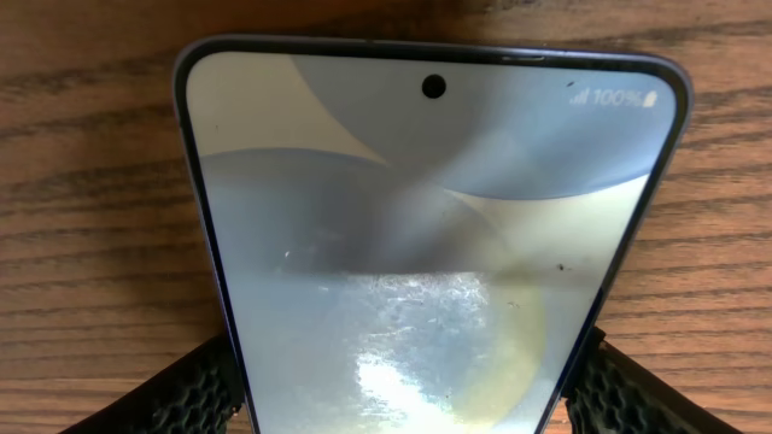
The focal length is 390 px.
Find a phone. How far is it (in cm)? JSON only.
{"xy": [427, 175], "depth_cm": 6.5}
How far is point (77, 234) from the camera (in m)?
0.080
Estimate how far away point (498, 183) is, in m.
0.065
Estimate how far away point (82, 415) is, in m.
0.114
